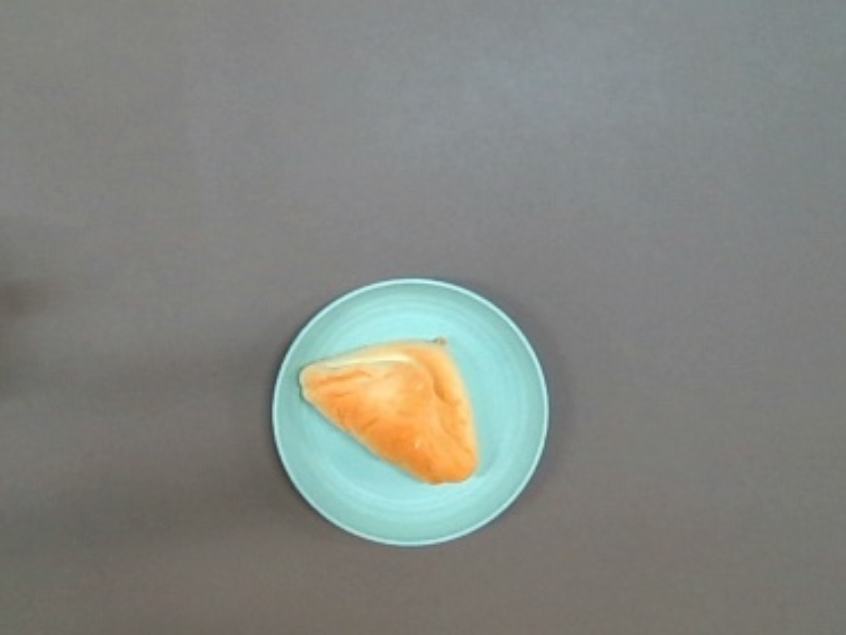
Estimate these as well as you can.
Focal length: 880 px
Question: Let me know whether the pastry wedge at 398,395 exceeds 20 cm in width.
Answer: No

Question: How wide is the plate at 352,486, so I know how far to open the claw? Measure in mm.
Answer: Approximately 201 mm

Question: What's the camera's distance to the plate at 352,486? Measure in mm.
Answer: Approximately 659 mm

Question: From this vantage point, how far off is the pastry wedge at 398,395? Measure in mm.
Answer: Approximately 612 mm

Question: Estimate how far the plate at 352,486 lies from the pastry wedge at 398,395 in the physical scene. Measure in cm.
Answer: Approximately 9.0 cm

